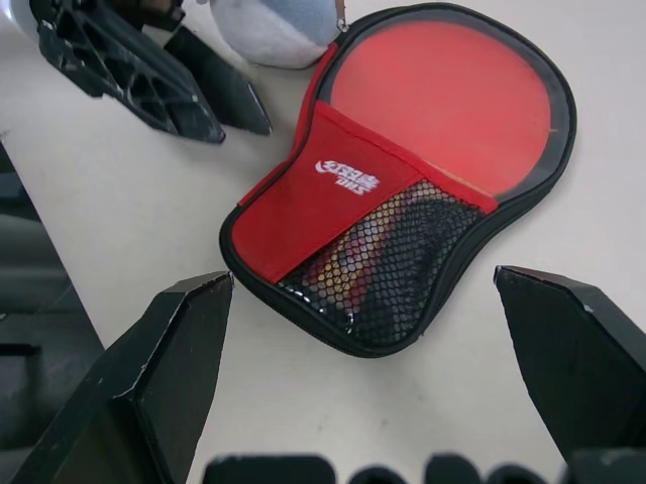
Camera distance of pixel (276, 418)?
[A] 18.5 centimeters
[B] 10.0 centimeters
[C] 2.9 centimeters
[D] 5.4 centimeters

A

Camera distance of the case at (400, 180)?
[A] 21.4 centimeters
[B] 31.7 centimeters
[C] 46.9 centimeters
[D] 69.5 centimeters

A

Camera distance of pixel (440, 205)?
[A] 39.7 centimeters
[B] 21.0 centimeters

B

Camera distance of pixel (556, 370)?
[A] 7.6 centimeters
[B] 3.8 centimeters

A

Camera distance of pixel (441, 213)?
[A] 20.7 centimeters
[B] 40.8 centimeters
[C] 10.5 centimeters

A

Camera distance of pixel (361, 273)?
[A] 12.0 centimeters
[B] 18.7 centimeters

B

